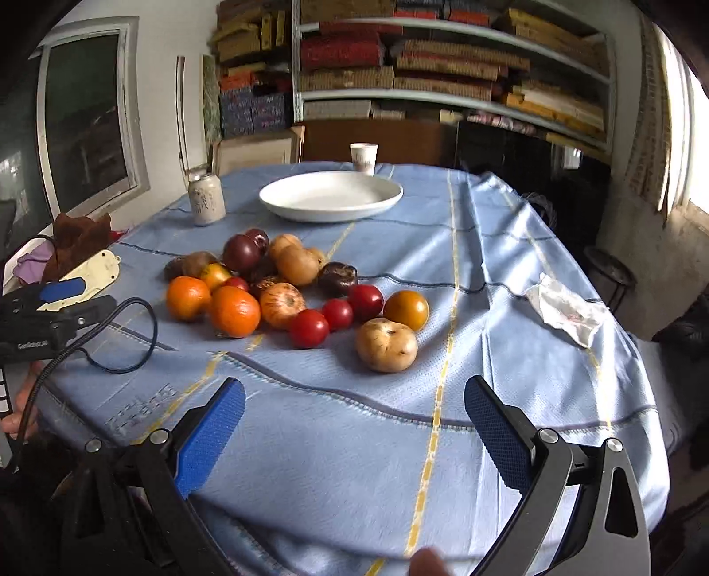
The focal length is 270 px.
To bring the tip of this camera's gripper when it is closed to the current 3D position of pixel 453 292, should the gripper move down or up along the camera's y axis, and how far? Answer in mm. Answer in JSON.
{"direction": "up", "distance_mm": 47}

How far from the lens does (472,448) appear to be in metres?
0.14

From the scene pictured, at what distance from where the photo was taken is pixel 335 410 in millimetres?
162

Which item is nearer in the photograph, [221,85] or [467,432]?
[467,432]

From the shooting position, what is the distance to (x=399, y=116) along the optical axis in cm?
128.5

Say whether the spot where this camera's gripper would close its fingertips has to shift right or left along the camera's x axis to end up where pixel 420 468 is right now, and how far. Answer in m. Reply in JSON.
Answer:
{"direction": "right", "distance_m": 0.036}

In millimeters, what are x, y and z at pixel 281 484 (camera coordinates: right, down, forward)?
(-40, 96, 118)

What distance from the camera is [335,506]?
111mm

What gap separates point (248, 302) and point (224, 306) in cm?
2.0

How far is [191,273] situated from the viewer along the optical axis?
0.27 metres

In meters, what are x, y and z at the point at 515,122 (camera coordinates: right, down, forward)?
(0.910, -1.029, 1.109)

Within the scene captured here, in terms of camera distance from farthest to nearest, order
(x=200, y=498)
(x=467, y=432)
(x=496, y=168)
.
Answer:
(x=496, y=168) > (x=467, y=432) > (x=200, y=498)

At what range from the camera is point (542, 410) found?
160 mm

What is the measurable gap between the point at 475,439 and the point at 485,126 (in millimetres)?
1453

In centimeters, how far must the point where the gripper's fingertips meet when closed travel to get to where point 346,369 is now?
6.8

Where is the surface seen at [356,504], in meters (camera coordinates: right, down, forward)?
(0.000, 0.104, 0.112)

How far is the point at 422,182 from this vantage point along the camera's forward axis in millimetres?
639

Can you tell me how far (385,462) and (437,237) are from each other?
1.055ft

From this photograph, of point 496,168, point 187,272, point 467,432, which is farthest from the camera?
point 496,168

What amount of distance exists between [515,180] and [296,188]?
4.002 feet

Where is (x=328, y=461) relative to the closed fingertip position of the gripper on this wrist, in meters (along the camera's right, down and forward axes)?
(-0.016, 0.052, 0.004)

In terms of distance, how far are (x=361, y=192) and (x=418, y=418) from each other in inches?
18.49

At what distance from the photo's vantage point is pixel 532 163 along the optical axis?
107.5 cm

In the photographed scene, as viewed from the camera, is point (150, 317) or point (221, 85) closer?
point (150, 317)

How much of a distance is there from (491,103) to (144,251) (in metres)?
1.63

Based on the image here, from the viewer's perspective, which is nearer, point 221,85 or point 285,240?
point 285,240

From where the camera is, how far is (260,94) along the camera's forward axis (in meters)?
1.36
